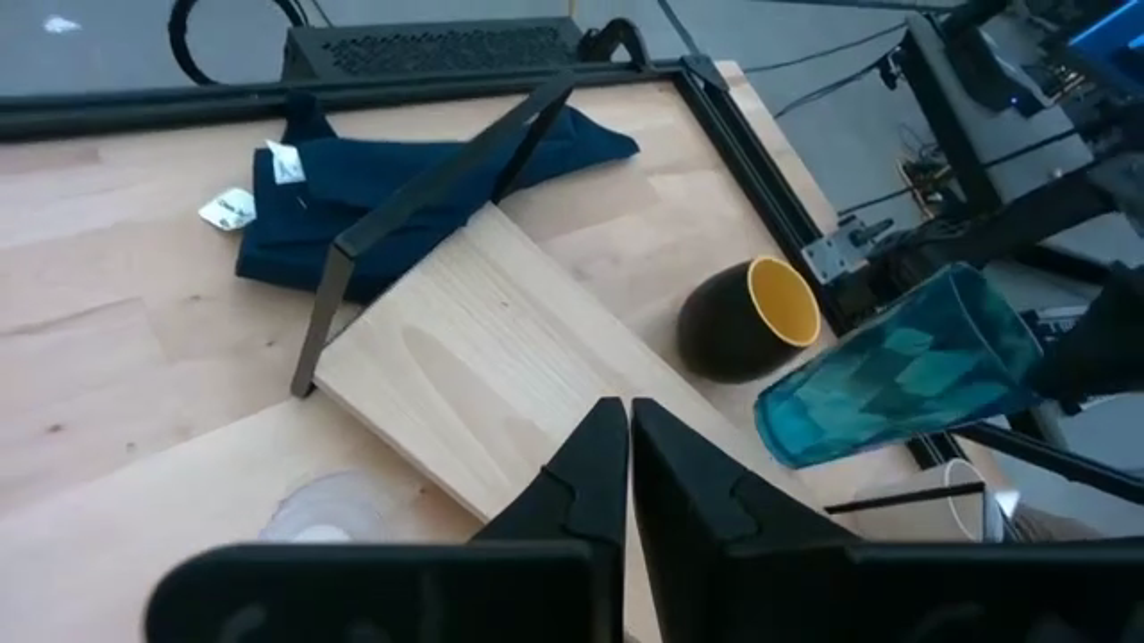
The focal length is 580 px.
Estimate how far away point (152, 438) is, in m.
0.32
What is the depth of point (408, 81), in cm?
49.4
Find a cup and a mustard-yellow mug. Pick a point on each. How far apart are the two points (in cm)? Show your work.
Cup: at (903, 365), depth: about 33.4 cm
Mustard-yellow mug: at (751, 318), depth: about 47.9 cm
Difference across the image: about 5.4 cm
Depth difference = 47.9 - 33.4 = 14.5 cm
Straight-line distance = sqrt(difference across the image^2 + depth difference^2) = sqrt(5.4^2 + 14.5^2) = 15.5 cm
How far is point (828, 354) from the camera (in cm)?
38.1
